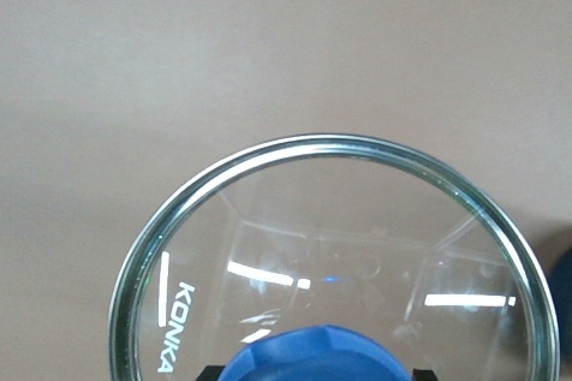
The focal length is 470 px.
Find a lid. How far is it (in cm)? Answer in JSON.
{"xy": [357, 233], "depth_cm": 47.4}
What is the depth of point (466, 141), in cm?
48.0
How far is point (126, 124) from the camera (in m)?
0.470
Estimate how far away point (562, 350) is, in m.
0.462
